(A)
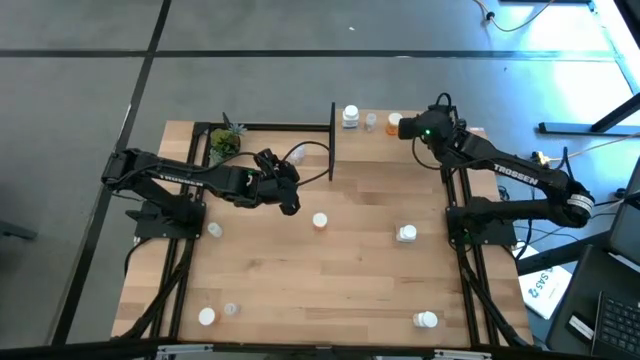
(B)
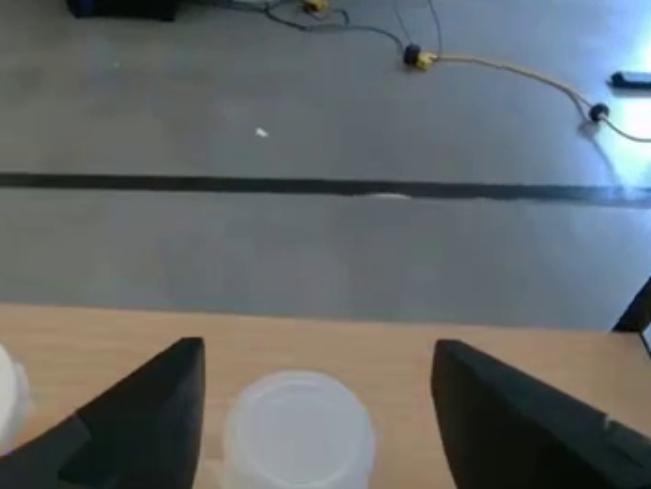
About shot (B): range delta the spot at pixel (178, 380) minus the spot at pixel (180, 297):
-1.4 meters.
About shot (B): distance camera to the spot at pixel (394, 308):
1.5 meters.
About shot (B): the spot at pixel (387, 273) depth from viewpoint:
1.6 meters.
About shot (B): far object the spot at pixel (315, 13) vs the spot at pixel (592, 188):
The spot at pixel (315, 13).
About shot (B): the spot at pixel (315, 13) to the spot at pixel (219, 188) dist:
1.3 meters.
